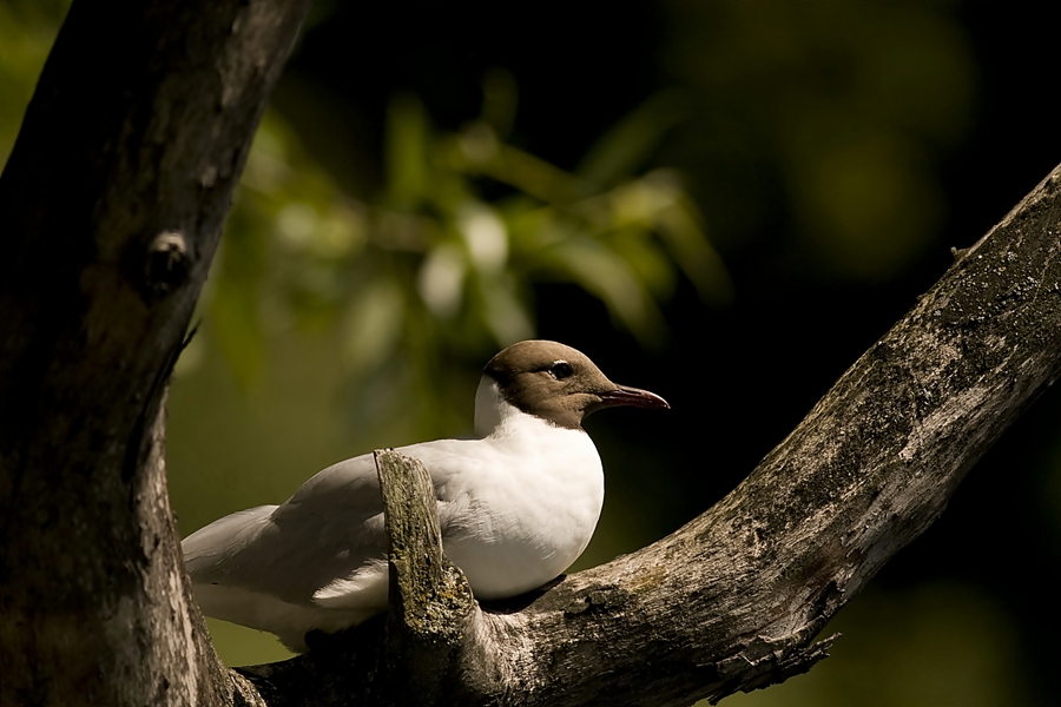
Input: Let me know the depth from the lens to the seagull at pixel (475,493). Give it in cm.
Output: 83.4
